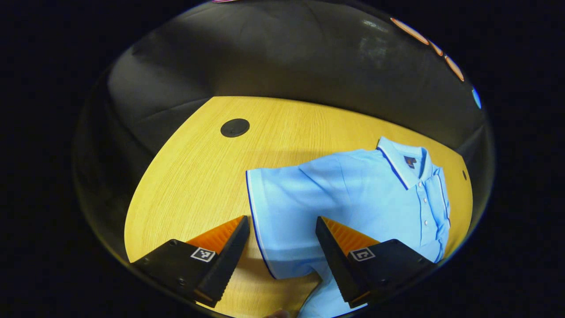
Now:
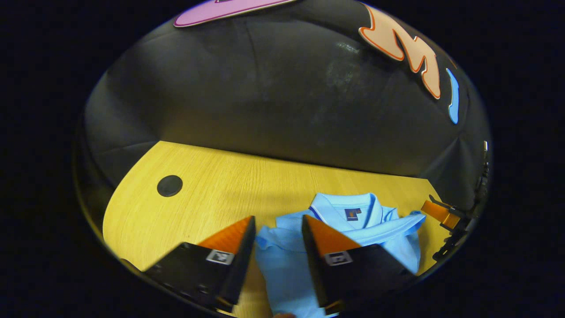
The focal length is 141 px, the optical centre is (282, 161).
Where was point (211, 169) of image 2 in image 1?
[278, 113]
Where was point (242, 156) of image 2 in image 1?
[306, 104]
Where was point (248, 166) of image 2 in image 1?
[313, 111]
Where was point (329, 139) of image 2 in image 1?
[384, 92]
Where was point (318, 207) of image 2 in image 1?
[385, 148]
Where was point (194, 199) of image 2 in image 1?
[265, 136]
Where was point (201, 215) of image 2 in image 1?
[275, 150]
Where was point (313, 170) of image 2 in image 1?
[371, 120]
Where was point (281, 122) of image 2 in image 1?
[345, 72]
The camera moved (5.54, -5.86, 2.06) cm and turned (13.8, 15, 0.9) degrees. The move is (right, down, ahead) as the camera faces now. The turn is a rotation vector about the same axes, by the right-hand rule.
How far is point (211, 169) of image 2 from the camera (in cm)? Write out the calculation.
Same point in image 1: (278, 113)
Lens distortion: too large to triangulate
Depth by eye ~ 24.3 cm
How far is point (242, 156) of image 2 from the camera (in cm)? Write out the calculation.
Same point in image 1: (306, 104)
Lens distortion: too large to triangulate
Depth by eye ~ 29.1 cm
